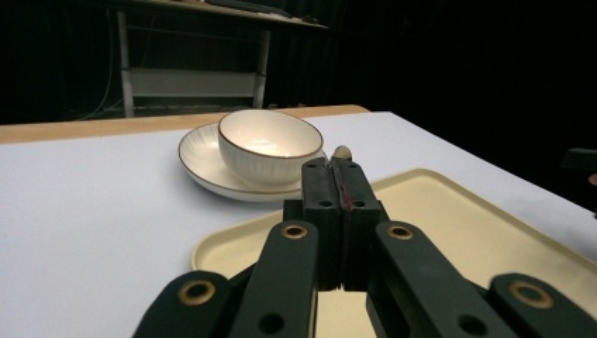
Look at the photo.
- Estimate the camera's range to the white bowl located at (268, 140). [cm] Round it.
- roughly 38 cm
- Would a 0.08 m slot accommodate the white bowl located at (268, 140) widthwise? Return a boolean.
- false
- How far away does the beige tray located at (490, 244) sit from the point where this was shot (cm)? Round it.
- roughly 36 cm
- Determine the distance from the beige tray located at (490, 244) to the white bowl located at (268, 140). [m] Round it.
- roughly 0.29 m
